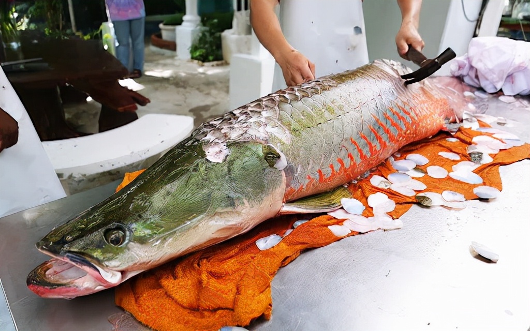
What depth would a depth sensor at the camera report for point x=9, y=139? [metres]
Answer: The camera is 1.43 m from point x=9, y=139.
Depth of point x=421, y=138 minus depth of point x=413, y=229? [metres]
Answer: About 0.41 m.
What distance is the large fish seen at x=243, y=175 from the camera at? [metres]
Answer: The camera is 1.19 m from the large fish seen at x=243, y=175.
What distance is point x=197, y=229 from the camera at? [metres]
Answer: Around 1.13 m.
